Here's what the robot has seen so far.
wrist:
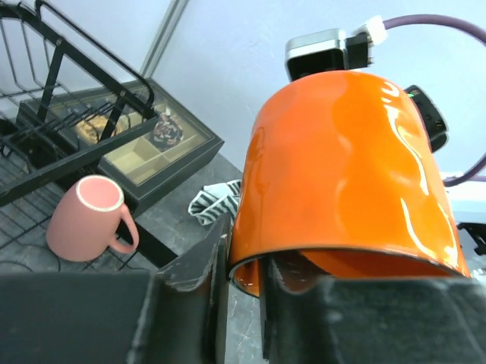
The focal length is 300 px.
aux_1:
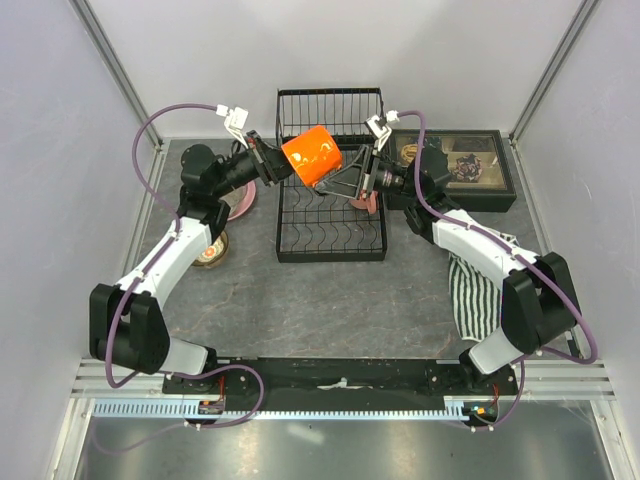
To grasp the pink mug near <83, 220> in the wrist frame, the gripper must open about 0.106 meters.
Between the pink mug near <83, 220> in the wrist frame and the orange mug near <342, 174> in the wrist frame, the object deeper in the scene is the pink mug.
